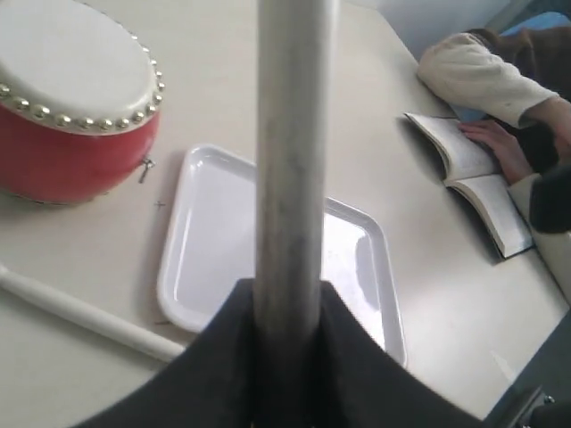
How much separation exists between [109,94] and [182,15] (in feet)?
1.073

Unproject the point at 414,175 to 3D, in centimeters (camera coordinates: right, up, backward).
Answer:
(19.5, 2.9, -65.9)

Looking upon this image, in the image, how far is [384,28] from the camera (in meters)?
0.942

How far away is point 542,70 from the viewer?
2.674 ft

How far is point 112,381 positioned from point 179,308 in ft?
0.219

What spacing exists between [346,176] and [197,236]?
245mm

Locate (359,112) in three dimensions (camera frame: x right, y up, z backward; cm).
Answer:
(11.7, 12.6, -67.6)

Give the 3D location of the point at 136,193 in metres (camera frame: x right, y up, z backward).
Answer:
(-0.126, 0.000, -0.378)

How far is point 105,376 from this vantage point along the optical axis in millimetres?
289

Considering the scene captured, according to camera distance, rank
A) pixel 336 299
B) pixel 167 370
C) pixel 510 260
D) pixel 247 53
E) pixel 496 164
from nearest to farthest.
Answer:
1. pixel 167 370
2. pixel 336 299
3. pixel 247 53
4. pixel 510 260
5. pixel 496 164

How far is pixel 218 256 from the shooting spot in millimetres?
386

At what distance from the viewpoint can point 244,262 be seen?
0.397 m

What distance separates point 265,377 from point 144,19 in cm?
51.9

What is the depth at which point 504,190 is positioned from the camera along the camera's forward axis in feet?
2.458

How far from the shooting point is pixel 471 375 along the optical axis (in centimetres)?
48.2

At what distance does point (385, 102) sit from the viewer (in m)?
0.747

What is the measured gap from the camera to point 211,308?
35.5cm

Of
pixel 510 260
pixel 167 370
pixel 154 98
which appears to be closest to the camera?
pixel 167 370

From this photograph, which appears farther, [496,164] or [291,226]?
[496,164]

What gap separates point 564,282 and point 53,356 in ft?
2.384

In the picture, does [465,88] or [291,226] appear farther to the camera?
[465,88]

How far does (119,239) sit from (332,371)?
0.303 metres

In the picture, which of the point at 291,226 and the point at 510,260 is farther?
the point at 510,260
